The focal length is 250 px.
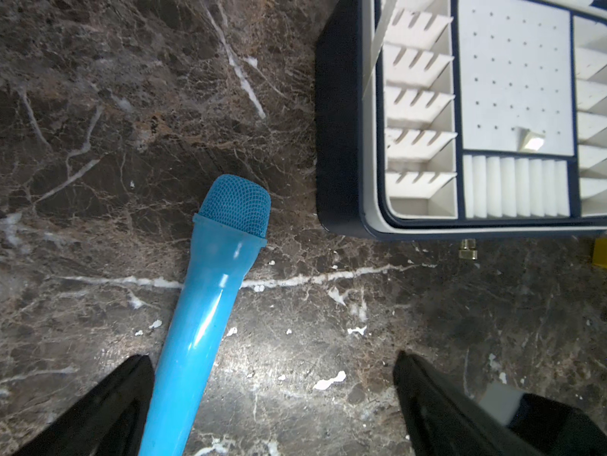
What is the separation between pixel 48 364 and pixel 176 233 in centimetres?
11.1

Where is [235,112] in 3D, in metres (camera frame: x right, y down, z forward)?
(-0.054, -0.084, 0.191)

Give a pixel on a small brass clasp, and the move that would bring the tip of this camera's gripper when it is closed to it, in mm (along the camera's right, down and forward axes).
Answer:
[467, 249], offset (169, -29, 174)

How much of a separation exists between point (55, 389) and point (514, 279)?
41.0 cm

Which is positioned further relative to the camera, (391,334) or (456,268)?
(456,268)

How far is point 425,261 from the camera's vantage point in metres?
0.256

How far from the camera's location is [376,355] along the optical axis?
237 mm

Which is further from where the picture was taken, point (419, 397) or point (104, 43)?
point (104, 43)

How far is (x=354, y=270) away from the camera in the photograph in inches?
9.02

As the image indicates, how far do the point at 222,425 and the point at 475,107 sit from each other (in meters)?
0.273

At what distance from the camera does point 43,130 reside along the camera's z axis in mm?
145

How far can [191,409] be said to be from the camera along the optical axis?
156 millimetres

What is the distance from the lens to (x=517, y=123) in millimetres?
192

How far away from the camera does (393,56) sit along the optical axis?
0.159 m

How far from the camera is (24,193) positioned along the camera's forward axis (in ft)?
0.467

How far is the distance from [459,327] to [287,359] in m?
0.175

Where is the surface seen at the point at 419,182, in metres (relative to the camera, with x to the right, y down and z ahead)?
(0.070, -0.027, 0.166)

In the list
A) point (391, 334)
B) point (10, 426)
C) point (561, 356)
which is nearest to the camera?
point (10, 426)
